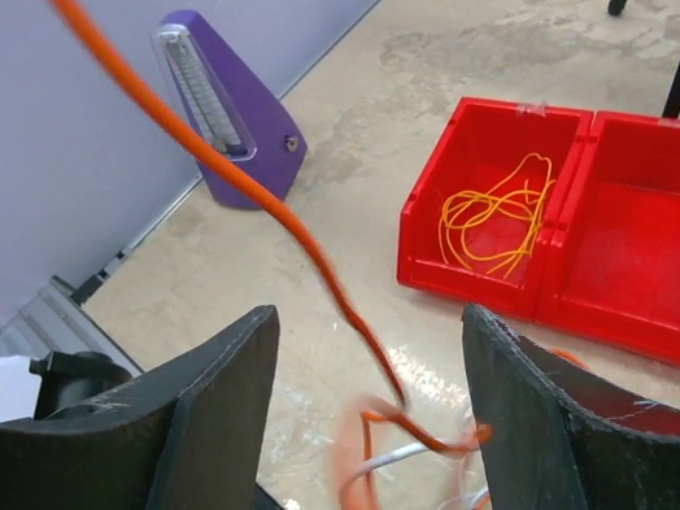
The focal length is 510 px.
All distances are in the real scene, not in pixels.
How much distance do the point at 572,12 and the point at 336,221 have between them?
39.5 cm

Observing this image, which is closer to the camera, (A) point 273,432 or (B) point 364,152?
(A) point 273,432

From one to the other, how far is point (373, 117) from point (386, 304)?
25.8cm

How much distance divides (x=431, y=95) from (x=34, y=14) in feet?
1.38

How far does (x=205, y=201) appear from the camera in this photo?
63.3cm

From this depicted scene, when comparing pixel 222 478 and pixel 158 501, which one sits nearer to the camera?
pixel 158 501

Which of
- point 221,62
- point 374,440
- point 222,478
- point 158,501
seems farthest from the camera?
point 221,62

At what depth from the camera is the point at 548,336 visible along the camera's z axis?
0.40m

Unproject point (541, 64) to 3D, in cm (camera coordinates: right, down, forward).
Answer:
(23.3, -22.1, 57.4)

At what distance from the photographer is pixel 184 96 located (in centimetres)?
52.1

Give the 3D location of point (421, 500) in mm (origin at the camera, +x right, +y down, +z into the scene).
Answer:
(60, 180, 369)

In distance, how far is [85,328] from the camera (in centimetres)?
57.7

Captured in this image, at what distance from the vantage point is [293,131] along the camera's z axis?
60.0cm

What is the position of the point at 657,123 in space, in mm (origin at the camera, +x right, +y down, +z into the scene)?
(248, -103, 382)

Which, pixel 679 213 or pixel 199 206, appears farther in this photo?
pixel 199 206

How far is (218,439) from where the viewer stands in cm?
9.3

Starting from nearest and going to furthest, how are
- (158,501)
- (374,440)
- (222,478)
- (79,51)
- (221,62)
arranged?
(158,501) < (222,478) < (374,440) < (221,62) < (79,51)

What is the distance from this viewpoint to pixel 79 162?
23.66 inches

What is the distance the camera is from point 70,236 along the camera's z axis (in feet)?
2.06

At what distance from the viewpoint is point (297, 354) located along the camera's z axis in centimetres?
47.1

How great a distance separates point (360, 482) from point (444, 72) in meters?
0.47

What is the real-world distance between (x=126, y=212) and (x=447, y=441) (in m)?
0.49

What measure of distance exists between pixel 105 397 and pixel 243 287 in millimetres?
457
